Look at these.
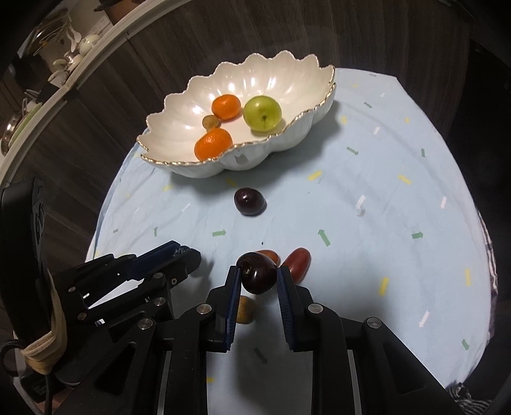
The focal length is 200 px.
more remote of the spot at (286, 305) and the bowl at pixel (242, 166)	the bowl at pixel (242, 166)
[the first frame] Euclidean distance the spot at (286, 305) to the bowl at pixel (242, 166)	0.138 metres
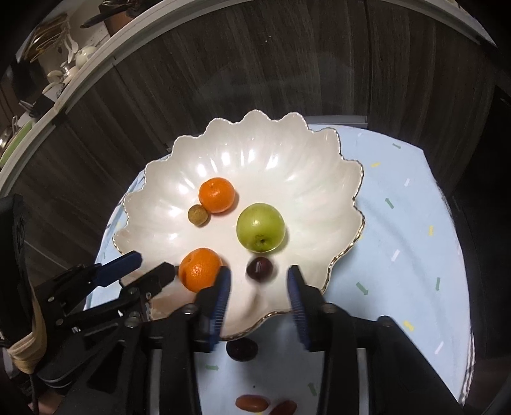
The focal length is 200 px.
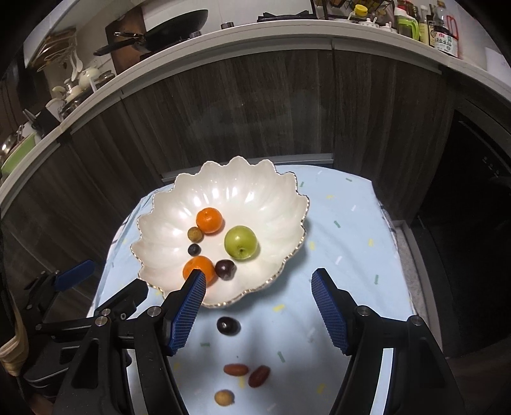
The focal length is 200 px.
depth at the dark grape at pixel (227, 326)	0.218 metres
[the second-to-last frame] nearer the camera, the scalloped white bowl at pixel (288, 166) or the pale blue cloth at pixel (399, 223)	the pale blue cloth
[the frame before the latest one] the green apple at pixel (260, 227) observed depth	0.179 metres
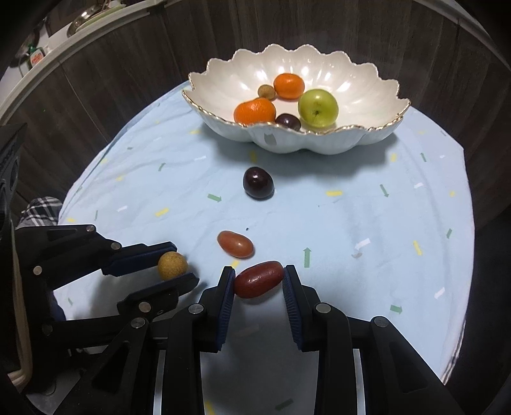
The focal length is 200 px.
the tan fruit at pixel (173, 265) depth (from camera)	0.123 metres
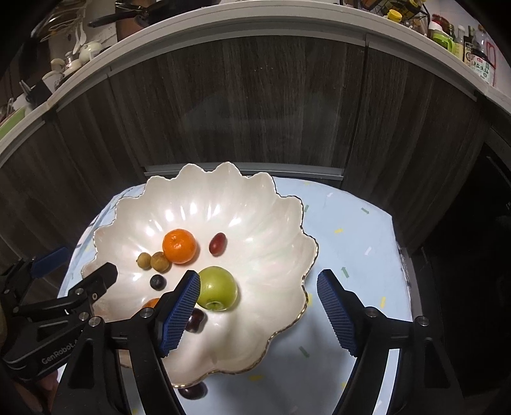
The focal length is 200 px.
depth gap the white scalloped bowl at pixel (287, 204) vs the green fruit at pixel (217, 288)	0.051 metres
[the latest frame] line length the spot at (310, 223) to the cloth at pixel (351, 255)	0.077 metres
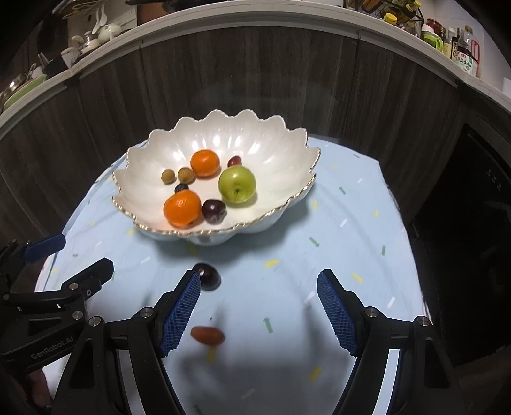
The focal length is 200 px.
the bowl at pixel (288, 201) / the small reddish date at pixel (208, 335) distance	0.147 metres
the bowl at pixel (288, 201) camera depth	0.188 metres
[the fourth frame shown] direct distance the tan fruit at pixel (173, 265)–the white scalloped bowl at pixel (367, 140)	0.197 metres
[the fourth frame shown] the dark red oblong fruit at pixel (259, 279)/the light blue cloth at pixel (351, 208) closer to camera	the dark red oblong fruit
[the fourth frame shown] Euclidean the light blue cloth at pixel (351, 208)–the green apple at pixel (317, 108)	0.114 metres
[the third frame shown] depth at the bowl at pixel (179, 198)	0.366 metres
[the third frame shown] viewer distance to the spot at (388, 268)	0.236 metres
